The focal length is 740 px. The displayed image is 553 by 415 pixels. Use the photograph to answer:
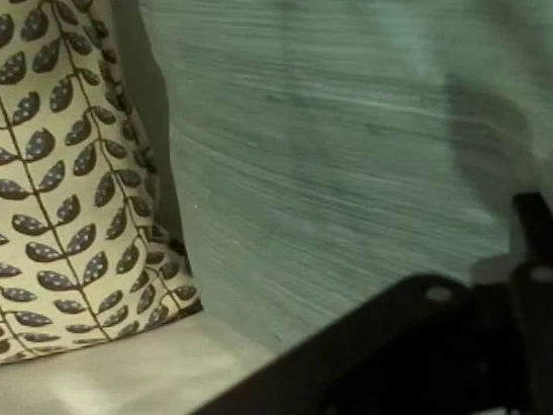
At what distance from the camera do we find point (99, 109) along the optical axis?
447 mm

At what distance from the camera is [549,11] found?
12.5 cm

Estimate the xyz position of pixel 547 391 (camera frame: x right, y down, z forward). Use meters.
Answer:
(0.033, 0.023, 0.087)

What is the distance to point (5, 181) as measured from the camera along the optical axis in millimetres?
420

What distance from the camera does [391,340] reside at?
4.22 inches

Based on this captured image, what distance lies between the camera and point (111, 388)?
1.550ft

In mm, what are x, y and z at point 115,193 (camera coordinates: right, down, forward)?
(-92, -9, 461)

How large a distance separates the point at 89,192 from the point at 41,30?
93 millimetres

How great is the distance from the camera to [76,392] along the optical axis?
472mm

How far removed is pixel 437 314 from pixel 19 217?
0.355 metres

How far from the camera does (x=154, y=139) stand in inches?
20.10

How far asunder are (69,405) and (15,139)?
158mm

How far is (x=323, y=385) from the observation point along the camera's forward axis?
0.327ft

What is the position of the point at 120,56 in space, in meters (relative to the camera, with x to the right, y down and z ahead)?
(-0.094, -0.094, 0.480)

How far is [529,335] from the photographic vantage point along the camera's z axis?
9.8 centimetres
